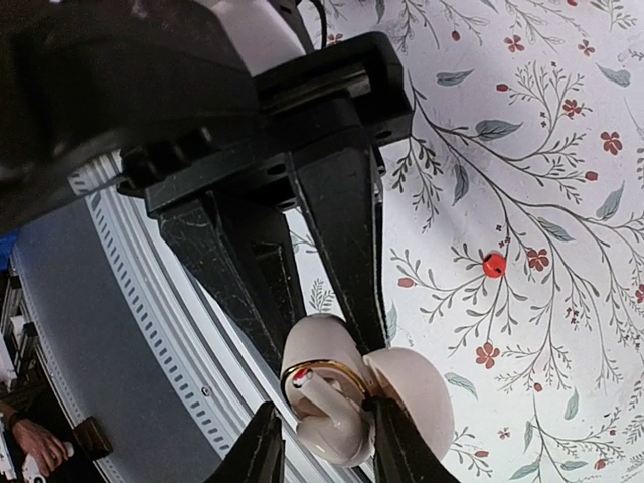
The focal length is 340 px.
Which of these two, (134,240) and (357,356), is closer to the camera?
(357,356)

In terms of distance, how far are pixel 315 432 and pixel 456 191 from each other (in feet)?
0.576

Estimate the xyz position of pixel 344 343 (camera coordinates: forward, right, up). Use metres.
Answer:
(0.092, 0.006, -0.029)

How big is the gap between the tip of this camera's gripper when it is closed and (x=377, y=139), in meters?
0.093

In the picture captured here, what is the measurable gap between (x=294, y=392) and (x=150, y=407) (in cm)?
37.8

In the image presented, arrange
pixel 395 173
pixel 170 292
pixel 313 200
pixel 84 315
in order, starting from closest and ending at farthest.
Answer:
1. pixel 313 200
2. pixel 395 173
3. pixel 170 292
4. pixel 84 315

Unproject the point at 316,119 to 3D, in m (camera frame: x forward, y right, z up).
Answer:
(0.085, -0.002, 0.031)

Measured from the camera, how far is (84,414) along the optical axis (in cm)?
45.1

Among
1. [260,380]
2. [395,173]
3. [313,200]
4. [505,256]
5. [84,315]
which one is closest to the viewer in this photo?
[313,200]

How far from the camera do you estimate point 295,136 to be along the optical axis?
0.086 m

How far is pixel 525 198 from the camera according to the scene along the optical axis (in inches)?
7.58

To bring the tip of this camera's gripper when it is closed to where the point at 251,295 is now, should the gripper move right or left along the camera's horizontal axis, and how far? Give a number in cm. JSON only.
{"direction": "left", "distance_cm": 2.3}

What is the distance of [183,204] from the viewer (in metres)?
0.093

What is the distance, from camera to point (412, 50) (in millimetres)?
212

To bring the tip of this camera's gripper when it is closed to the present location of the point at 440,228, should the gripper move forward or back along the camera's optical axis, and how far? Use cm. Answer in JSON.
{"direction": "forward", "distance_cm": 12.3}

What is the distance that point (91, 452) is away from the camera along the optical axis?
0.446m

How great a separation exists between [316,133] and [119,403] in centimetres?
49.0

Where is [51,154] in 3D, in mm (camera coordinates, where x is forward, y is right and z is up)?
(26, -27, 9)

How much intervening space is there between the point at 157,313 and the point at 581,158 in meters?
0.396

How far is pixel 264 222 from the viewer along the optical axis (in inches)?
4.97

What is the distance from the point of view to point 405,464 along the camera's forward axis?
2.40 inches

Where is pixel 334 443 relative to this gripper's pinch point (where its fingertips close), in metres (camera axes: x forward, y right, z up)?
(-0.010, 0.002, -0.004)

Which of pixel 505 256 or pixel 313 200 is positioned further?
pixel 505 256

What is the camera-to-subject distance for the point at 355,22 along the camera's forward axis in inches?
8.89

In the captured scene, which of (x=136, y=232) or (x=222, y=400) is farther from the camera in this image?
(x=136, y=232)

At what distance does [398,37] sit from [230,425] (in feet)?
1.221

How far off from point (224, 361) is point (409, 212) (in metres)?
0.211
